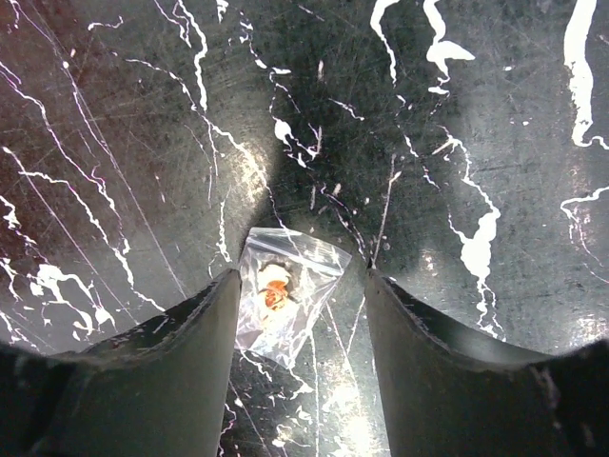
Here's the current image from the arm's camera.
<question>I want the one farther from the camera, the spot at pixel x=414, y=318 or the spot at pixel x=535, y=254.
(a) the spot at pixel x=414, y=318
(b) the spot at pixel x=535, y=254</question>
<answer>b</answer>
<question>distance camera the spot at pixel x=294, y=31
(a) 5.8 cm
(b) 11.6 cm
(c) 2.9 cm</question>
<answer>b</answer>
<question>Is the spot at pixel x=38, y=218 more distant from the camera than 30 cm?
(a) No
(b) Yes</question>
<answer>a</answer>
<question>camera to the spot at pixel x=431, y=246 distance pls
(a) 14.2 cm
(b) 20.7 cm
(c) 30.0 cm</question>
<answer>a</answer>
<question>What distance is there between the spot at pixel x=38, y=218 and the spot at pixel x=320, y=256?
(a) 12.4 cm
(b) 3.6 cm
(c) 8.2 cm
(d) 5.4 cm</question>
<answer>a</answer>
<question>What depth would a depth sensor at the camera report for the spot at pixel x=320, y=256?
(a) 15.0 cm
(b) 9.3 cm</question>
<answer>a</answer>
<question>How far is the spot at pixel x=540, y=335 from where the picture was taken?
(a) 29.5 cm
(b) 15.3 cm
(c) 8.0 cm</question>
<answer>b</answer>
